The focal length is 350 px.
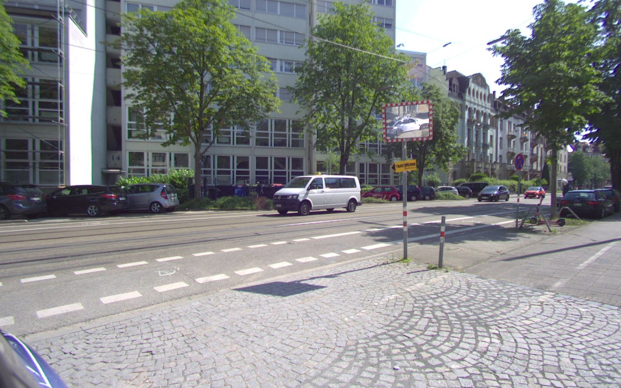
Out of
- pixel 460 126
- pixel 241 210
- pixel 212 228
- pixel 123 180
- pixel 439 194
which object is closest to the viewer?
pixel 212 228

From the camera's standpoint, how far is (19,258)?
23.3 ft

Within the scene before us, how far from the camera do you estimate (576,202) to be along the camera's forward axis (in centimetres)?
1716

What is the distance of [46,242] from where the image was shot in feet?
29.6

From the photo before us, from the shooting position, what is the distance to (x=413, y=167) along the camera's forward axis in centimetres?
4456

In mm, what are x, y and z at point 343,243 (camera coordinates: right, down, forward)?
(890, 1285, 9359)

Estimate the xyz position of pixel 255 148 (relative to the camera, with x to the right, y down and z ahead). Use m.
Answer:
(-5.44, -4.36, 34.06)

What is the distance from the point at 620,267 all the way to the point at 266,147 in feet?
107

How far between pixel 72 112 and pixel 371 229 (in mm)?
21230

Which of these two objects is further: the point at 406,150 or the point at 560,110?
the point at 406,150

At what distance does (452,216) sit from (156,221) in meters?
14.5

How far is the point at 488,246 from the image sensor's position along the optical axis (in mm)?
8932

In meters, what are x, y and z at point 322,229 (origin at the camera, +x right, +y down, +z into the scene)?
(0.42, 1.21, 12.36)

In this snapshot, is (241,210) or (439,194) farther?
(439,194)

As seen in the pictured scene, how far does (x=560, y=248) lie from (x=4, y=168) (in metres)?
27.7

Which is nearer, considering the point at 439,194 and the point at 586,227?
the point at 586,227

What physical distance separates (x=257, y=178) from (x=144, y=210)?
16.5 m

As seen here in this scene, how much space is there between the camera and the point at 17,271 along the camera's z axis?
6122 mm

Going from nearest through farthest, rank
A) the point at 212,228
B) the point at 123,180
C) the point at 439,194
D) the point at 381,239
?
the point at 381,239, the point at 212,228, the point at 123,180, the point at 439,194

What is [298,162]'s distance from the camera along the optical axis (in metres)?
37.8

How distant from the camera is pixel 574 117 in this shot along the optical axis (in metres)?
14.7

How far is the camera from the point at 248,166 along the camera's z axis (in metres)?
33.9

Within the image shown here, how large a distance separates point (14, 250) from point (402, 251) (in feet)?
29.8
